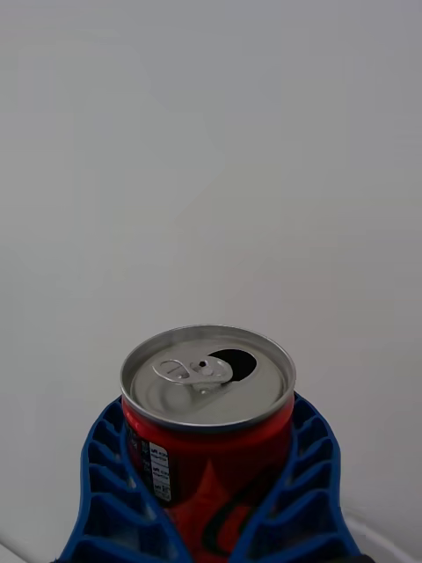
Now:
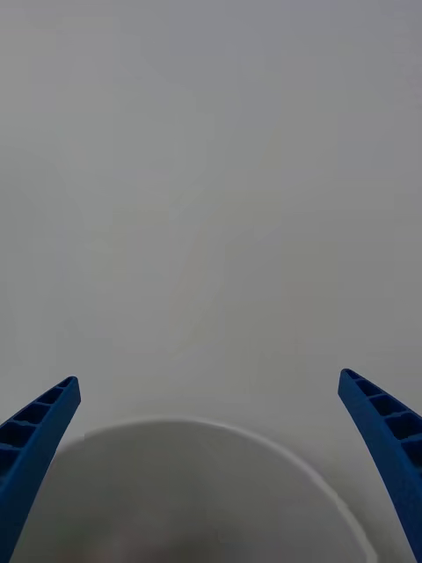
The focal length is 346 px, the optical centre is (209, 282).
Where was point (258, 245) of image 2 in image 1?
[260, 298]
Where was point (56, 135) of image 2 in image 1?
[17, 219]
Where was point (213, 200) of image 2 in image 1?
[200, 258]
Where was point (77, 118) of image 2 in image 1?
[37, 198]
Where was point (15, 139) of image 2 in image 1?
out of view
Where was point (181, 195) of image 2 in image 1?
[165, 260]
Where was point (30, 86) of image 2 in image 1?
out of view
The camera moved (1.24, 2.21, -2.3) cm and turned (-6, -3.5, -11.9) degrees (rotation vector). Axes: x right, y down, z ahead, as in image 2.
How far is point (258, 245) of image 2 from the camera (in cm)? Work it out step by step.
In image 1: (260, 298)
Lens distortion: small
Corrected for the turn = (260, 298) rotated by (6, 3.5, 11.9) degrees = (281, 274)
Parallax in y = 274 - 245 = 29 px
Pixels from centre = 274 - 282 = -8 px
Depth = (focal length * move down - pixels from centre * move ahead) / parallax = (346 * 2.21 - (-8) * (-2.3)) / 29 = (764.66 - 18.4) / 29 = 746.26 / 29 = 25.7 cm
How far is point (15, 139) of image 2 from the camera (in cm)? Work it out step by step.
In image 1: out of view, so can't triangulate
Depth by eye: about 36.0 cm
